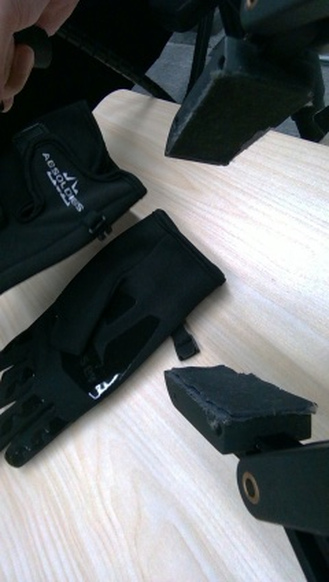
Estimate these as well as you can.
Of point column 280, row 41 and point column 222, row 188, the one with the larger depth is point column 222, row 188.
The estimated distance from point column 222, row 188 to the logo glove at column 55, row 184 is one hundred sixteen millimetres.
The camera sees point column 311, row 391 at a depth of one hundred forty-seven millimetres.
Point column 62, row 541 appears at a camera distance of one hundred seventy-four millimetres.
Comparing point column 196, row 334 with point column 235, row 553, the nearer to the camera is point column 235, row 553.
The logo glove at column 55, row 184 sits one hundred ninety-one millimetres from the camera.
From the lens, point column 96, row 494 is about one hundred seventy-five millimetres away.
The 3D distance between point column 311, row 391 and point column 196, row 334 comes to sixty-nine millimetres.
